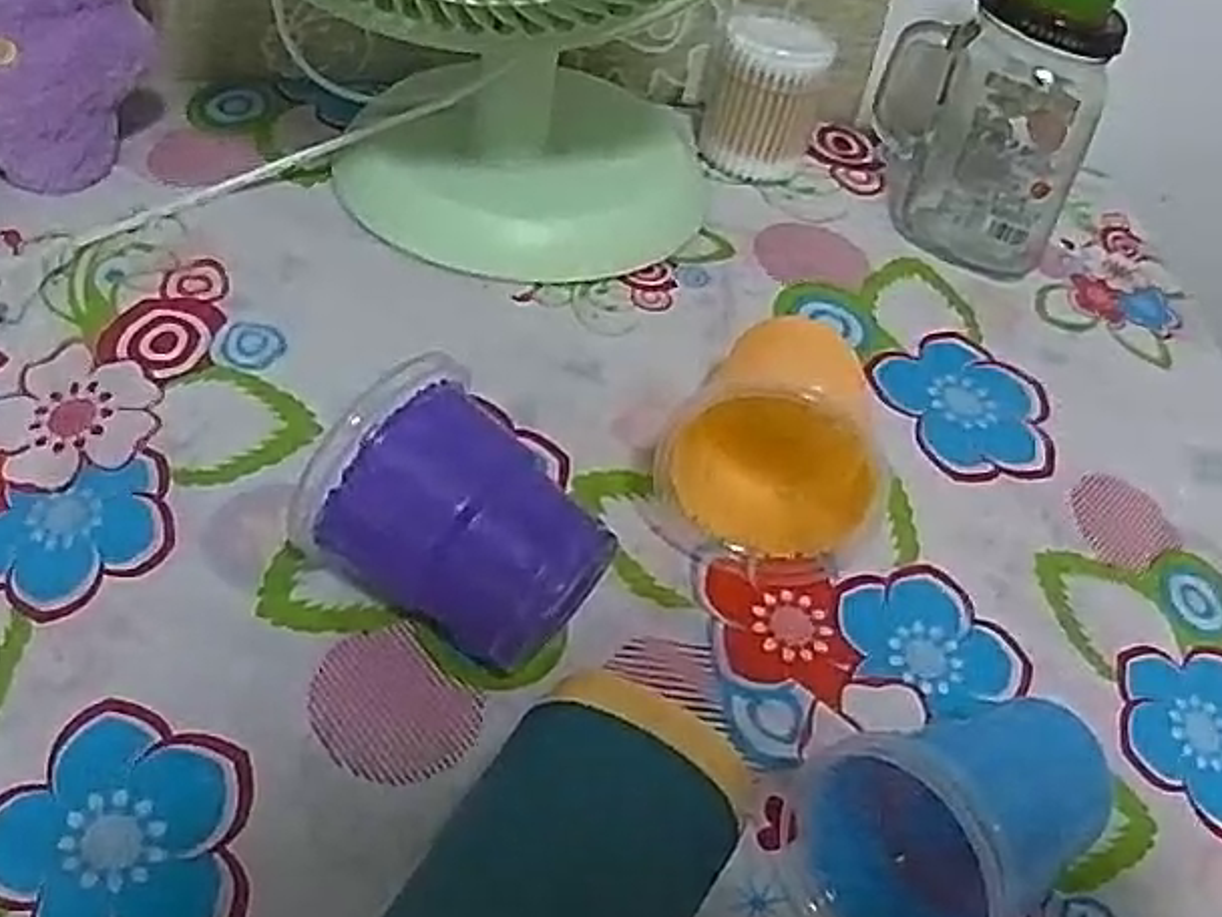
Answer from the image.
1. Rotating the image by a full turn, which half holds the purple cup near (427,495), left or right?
left
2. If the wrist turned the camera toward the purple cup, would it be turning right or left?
left
